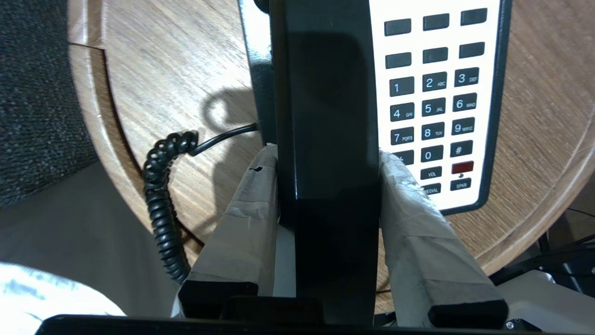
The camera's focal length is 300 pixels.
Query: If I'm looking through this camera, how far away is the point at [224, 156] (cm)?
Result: around 22.9 cm
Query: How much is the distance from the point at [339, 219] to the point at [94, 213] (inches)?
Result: around 14.8 in
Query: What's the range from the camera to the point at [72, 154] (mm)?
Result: around 326 mm
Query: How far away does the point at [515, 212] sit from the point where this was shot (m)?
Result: around 0.259 m
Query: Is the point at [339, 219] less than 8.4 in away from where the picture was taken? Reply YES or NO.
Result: YES
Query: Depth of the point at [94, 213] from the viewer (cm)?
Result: around 36.6 cm
